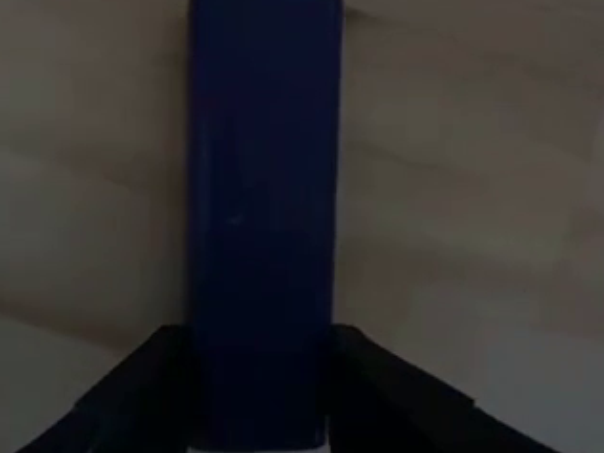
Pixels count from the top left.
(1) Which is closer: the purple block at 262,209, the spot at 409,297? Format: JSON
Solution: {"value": "purple block at 262,209"}
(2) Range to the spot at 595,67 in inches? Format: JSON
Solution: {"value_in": 5.2}
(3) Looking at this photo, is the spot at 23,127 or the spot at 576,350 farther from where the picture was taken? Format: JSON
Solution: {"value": "spot at 576,350"}
